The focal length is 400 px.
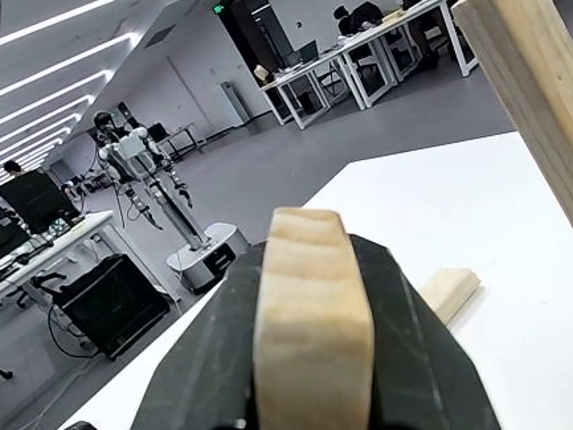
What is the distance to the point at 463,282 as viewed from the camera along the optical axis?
0.346 metres

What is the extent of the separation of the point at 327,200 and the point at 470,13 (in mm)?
581

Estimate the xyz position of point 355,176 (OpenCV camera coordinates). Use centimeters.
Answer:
(12.9, -7.2, 74.5)

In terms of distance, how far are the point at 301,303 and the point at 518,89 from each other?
13.4cm

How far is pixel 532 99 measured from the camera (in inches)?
5.79

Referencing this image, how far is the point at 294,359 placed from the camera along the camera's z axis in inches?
2.53

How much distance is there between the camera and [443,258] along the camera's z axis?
40.6cm

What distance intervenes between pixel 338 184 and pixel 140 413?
0.705 meters

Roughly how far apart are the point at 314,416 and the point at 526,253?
0.352 metres

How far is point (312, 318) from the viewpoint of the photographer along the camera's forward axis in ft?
0.216

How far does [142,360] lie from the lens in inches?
22.91

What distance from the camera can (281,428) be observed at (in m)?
0.065

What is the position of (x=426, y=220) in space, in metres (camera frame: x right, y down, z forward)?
(0.175, 0.007, 0.488)

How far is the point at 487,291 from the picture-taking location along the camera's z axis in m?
0.334

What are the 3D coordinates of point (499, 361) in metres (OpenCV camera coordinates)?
(0.151, 0.104, 0.272)

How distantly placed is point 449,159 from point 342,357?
0.588m

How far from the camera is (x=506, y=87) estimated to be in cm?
15.3

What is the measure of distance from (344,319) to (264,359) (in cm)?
1.5
